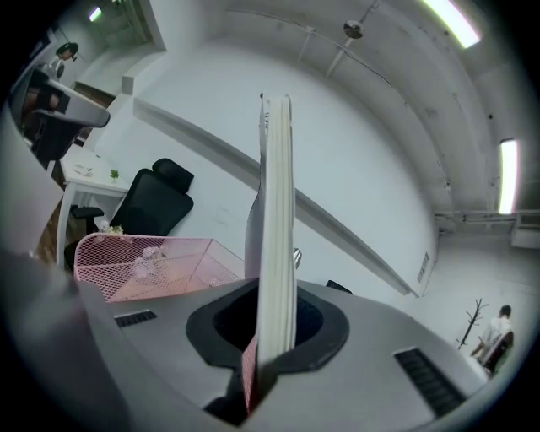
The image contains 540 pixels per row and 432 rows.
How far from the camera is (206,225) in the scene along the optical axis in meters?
0.948

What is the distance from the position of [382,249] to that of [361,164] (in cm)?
96.4

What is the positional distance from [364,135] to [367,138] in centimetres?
4.9

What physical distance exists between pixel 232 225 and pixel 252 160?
21.01 inches

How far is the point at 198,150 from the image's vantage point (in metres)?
0.949

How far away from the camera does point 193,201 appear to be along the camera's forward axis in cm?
92.9

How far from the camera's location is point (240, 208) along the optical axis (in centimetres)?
101.1

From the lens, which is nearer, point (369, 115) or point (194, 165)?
point (194, 165)

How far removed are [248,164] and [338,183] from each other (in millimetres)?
801

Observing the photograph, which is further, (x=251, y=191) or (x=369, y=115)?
(x=369, y=115)

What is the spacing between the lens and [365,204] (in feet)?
3.580

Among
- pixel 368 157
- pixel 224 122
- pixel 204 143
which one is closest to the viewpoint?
pixel 224 122

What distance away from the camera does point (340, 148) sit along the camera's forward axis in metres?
1.051

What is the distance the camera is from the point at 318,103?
1.027m

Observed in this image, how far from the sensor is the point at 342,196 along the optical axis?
40.81 inches

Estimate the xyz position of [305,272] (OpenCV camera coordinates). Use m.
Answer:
(0.322, 0.546, 1.102)

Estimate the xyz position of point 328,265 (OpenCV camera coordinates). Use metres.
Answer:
(0.571, 0.508, 1.154)
